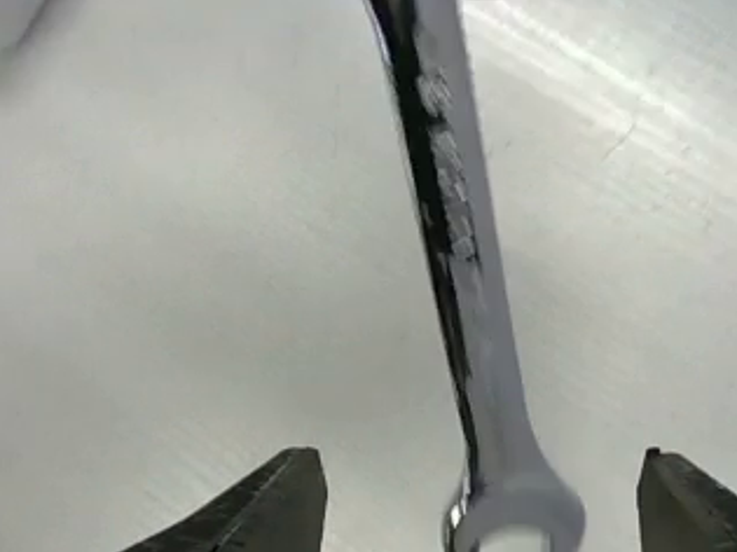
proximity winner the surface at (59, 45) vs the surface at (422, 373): The surface at (422, 373).
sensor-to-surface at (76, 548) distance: 0.336 metres.
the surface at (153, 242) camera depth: 0.345 metres.
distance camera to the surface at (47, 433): 0.347 metres.
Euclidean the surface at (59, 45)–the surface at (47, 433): 0.146 metres.
